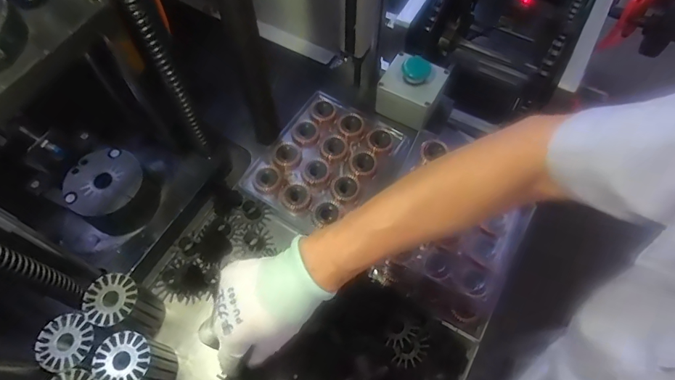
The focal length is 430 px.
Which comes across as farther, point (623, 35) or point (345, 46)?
point (623, 35)

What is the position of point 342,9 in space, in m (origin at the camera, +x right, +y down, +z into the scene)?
(0.006, -0.215, 0.510)

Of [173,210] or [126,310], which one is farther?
[173,210]

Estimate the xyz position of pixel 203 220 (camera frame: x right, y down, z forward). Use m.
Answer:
(-0.171, 0.038, 0.549)

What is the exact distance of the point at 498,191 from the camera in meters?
0.34

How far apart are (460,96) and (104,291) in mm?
752

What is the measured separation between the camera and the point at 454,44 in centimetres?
71.2

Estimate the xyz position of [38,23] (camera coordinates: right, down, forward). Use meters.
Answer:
(-0.231, -0.129, 0.332)

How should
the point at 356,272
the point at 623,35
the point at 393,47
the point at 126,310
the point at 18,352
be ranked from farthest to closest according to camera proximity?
the point at 623,35
the point at 393,47
the point at 18,352
the point at 126,310
the point at 356,272

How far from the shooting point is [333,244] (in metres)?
0.37

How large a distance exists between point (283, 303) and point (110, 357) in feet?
0.59

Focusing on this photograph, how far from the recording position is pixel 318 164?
0.56m

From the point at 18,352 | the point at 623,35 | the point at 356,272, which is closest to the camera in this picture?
the point at 356,272

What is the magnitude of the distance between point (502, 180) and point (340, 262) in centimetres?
14.8

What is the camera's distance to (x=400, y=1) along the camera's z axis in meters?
0.72

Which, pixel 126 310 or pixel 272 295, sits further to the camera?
pixel 126 310

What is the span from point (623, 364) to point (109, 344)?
16.67 inches

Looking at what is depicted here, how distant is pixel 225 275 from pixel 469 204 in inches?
9.13

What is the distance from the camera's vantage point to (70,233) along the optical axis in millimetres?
503

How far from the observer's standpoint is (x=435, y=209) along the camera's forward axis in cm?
34.9

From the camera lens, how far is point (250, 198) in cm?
55.8

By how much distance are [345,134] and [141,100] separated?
255 millimetres

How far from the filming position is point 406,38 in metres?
0.68
